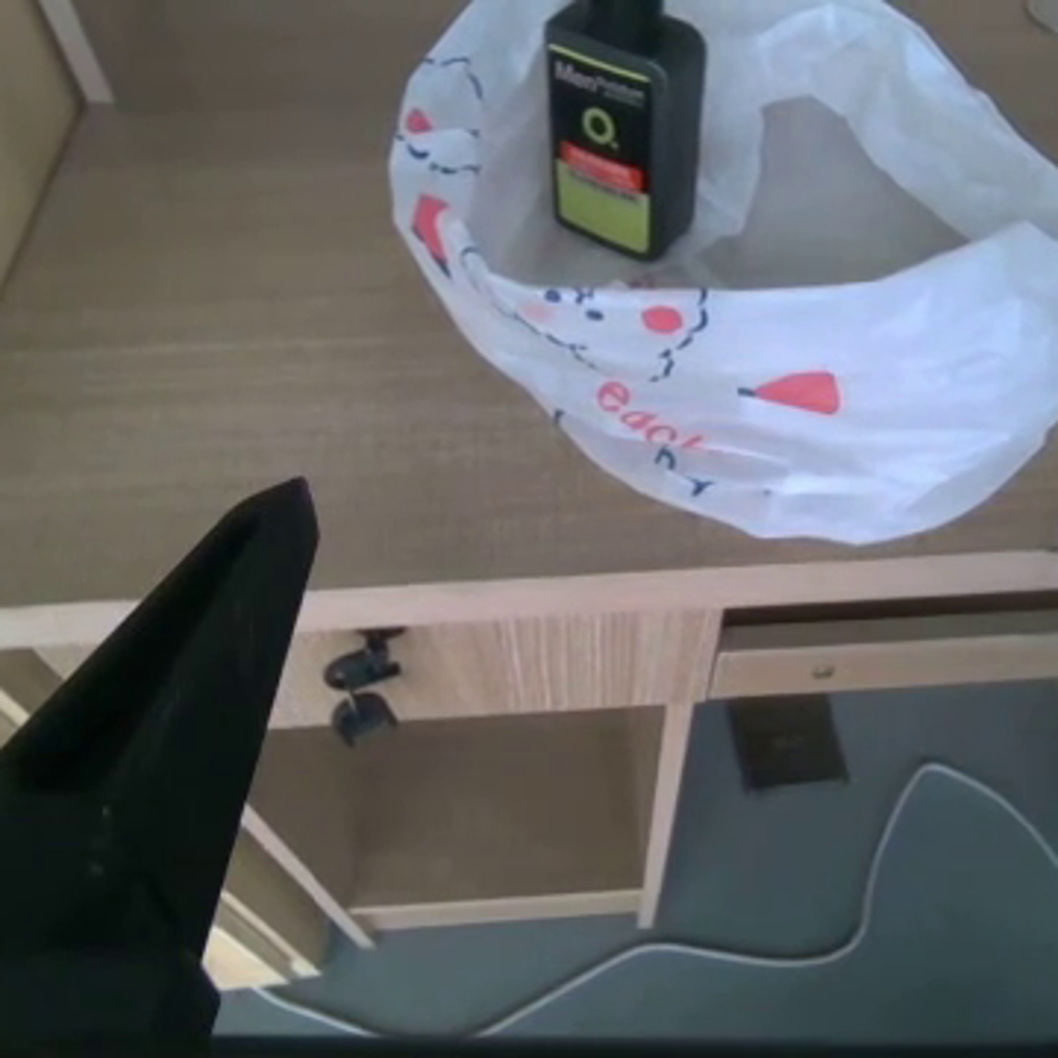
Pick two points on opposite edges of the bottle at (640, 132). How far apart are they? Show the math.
Actual span ≈ 6.5 cm
Opposite edges: (551, 132), (697, 132)
Apparent span = 697 − 551 = 146 px
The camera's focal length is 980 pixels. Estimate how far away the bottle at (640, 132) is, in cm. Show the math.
Distance = focal length × actual span ÷ apparent span = 980 × 6.5 ÷ 146 = 43.6 cm
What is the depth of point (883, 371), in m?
0.289
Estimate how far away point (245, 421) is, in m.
0.401
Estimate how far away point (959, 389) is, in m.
0.300
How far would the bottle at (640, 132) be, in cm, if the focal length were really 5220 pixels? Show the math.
Distance = focal length × actual span ÷ apparent span = 5220 × 6.5 ÷ 146 = 232.4 cm
